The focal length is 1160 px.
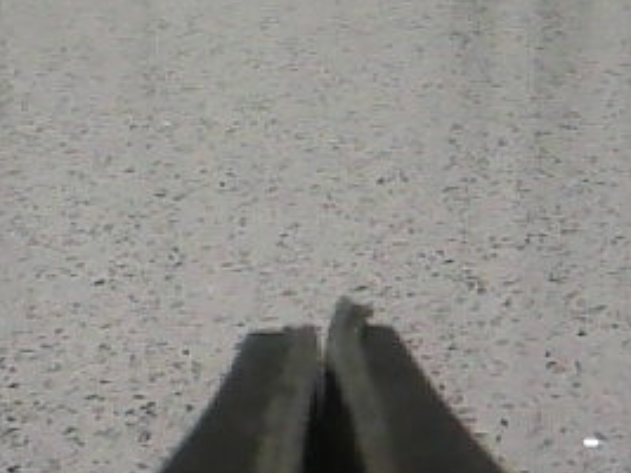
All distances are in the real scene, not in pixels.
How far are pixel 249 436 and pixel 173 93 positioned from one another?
1.077 ft

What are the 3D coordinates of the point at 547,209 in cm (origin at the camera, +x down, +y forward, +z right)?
(-0.8, 32.1, 6.4)

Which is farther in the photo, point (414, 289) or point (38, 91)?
point (38, 91)

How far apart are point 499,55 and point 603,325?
17.8 centimetres

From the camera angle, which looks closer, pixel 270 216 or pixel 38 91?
pixel 270 216

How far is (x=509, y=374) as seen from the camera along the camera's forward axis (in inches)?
10.12

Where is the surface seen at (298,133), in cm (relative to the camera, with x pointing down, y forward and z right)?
(-3.3, 37.6, -0.5)

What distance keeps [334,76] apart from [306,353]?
31.0cm

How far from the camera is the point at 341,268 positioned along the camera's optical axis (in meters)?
0.30

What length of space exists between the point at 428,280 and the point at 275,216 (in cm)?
5.5

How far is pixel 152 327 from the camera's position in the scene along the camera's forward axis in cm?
28.2

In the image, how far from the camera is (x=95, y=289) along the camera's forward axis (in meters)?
0.30

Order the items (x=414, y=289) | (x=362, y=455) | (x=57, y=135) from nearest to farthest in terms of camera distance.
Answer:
(x=362, y=455), (x=414, y=289), (x=57, y=135)

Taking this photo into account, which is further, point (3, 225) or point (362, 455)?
point (3, 225)

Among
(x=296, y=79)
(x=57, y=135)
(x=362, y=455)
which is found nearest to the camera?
(x=362, y=455)

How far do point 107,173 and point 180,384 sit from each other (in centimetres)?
11.6

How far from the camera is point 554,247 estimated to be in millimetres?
302

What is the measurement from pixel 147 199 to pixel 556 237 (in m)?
0.12

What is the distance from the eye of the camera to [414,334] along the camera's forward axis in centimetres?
27.3

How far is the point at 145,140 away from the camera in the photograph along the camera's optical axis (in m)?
0.38

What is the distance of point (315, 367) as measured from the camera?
11.3 centimetres

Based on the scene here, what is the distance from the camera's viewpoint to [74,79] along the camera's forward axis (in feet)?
1.42

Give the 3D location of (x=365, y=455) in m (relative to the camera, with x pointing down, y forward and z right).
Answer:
(0.017, 0.093, 0.004)
